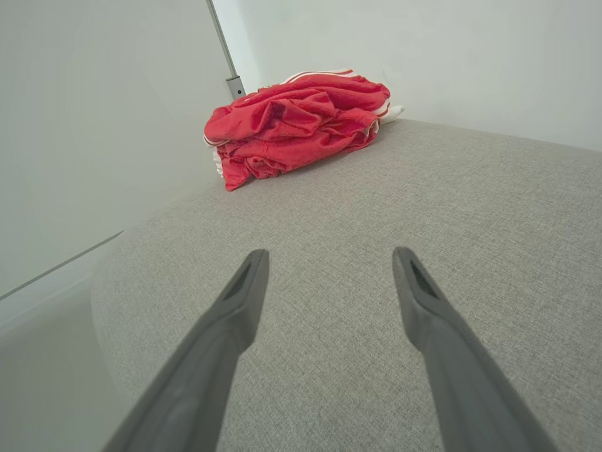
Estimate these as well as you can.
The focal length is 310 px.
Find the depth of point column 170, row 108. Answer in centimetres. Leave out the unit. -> 104.5
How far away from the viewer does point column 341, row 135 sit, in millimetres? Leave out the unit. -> 399
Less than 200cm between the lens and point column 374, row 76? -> yes
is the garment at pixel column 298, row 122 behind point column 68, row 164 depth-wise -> no
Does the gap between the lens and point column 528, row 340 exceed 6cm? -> yes
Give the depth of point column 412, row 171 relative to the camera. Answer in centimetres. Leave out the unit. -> 32.4
